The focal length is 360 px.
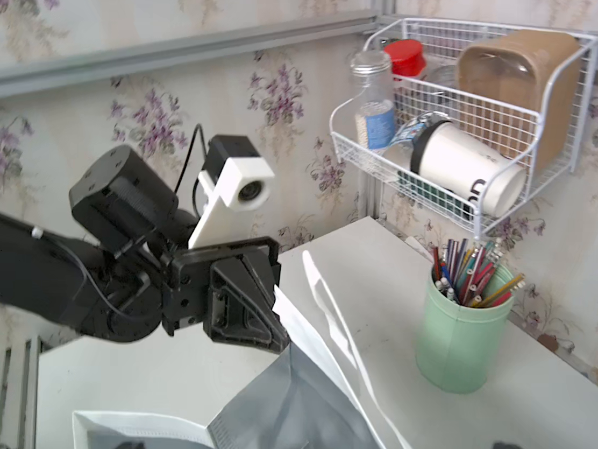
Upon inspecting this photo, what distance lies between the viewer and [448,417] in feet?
1.516

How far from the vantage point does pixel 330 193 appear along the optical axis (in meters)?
0.857

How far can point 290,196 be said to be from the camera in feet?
2.640

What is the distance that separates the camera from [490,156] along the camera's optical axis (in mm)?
427

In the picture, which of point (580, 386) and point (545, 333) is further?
point (545, 333)

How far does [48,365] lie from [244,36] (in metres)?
0.592

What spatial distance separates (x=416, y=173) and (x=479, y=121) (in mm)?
94

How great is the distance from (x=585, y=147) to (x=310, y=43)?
1.528ft

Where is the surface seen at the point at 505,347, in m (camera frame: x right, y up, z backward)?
(0.324, -0.181, -0.543)

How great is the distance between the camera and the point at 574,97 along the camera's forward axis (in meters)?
0.426

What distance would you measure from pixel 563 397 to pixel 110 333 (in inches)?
22.39

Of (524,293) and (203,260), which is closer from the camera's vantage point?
(203,260)

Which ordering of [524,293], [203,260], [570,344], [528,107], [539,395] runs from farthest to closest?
[524,293]
[570,344]
[539,395]
[528,107]
[203,260]

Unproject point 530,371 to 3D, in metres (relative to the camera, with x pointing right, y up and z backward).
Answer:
(0.342, -0.202, -0.506)

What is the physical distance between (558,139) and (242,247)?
1.327 feet

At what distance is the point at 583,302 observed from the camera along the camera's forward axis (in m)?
0.518

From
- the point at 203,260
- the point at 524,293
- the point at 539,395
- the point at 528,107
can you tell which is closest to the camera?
the point at 203,260

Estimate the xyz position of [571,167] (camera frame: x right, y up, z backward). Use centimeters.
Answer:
(36.2, 6.9, -47.5)

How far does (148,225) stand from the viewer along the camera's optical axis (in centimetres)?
31.5

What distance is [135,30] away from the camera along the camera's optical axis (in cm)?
55.1

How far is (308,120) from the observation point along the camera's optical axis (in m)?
0.749

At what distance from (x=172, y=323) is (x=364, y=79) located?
399 mm

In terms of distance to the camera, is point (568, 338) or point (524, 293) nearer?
point (568, 338)
